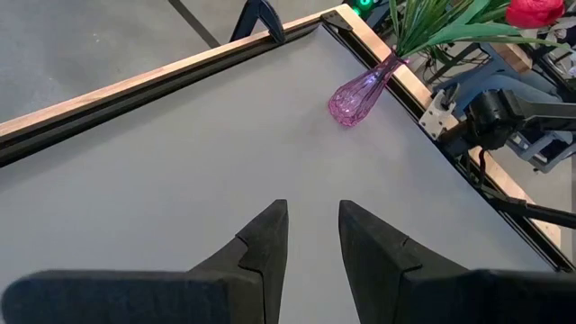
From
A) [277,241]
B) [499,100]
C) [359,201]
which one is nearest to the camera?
[277,241]

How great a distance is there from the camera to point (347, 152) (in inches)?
19.10

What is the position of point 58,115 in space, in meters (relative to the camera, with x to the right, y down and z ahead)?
(-0.241, -0.051, 0.299)

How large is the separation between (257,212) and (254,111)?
0.158 meters

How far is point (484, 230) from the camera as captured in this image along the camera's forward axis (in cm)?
54.6

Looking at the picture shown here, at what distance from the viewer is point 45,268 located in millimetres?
252

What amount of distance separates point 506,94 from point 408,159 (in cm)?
19.3

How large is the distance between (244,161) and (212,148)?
0.044m

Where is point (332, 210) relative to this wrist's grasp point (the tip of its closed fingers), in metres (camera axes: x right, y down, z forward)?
(0.051, 0.046, 0.308)

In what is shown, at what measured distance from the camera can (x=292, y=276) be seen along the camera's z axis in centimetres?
34.8

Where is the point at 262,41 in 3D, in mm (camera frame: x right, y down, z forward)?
(-48, -214, 505)

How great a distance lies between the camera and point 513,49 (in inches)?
53.44

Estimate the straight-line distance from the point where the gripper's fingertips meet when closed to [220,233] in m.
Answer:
0.249

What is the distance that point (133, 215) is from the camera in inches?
11.89

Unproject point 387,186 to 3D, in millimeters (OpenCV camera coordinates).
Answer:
(163, 37, 488)

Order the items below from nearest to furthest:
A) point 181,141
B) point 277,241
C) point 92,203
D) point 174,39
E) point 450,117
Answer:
point 277,241 → point 92,203 → point 181,141 → point 450,117 → point 174,39

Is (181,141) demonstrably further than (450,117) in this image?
No

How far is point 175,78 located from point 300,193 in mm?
230

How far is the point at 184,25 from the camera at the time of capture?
68.03 inches

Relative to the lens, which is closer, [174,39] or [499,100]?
[499,100]

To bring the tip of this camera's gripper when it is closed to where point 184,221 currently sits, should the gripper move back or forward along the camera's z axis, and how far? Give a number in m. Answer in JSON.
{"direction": "forward", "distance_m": 0.212}

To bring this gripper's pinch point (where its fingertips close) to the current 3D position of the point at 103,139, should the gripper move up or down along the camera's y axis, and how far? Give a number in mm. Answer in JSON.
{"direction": "up", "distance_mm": 48}

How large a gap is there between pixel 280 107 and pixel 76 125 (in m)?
0.268

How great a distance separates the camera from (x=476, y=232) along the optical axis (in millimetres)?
534

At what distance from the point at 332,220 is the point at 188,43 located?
162.1cm

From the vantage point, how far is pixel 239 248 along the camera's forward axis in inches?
2.67

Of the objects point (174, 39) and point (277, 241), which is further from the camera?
point (174, 39)
